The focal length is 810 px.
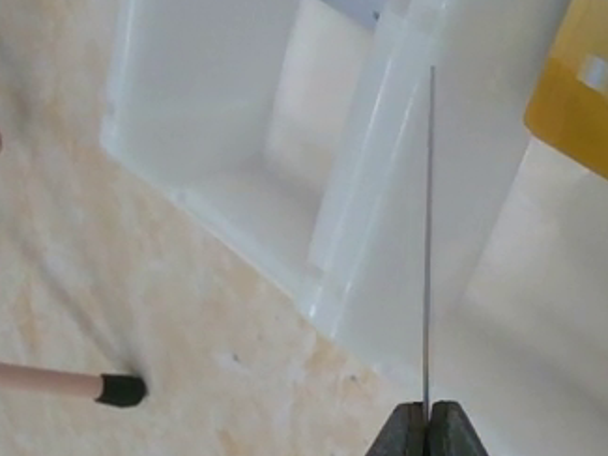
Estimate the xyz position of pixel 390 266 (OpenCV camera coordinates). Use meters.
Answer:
(0.028, 0.012, 0.259)

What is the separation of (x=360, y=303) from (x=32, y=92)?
1.078 feet

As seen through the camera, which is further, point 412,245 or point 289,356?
point 289,356

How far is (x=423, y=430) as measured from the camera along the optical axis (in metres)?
0.120

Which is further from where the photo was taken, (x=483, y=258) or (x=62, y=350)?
(x=62, y=350)

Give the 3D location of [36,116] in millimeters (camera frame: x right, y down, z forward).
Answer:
(-154, -64, 521)

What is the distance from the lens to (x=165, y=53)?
0.316 m

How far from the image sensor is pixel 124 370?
52.0 cm

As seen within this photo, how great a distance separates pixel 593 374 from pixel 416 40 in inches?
5.66

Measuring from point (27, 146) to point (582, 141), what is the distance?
1.288 feet

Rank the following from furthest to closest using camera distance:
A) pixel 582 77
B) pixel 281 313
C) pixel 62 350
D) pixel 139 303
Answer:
pixel 62 350, pixel 139 303, pixel 281 313, pixel 582 77

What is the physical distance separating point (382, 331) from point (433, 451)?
0.558 feet

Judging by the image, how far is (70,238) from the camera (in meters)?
0.528

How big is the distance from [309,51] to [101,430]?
0.325m

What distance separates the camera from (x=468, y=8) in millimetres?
210

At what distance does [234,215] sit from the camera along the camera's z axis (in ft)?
1.144

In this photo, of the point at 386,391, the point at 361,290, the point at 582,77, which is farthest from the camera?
the point at 386,391

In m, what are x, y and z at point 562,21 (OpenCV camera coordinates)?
(0.077, -0.062, 0.239)

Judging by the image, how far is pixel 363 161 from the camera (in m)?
0.236

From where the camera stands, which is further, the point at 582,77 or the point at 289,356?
the point at 289,356

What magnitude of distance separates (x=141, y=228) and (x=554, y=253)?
10.19 inches

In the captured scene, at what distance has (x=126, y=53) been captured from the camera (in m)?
0.308

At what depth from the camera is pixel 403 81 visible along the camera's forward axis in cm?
22.1
